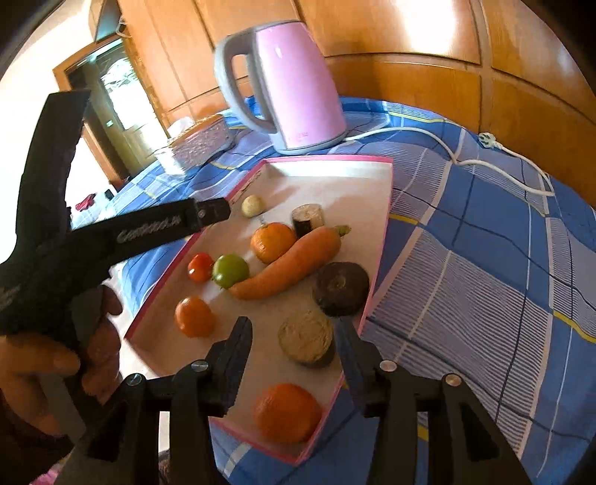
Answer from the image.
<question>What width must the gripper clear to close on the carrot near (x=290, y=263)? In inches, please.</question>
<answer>1.0 inches</answer>
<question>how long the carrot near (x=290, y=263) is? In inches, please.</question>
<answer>3.7 inches</answer>
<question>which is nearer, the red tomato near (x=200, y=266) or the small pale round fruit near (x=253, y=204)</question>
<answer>the red tomato</answer>
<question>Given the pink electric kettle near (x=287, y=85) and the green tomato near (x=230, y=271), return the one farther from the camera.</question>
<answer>the pink electric kettle</answer>
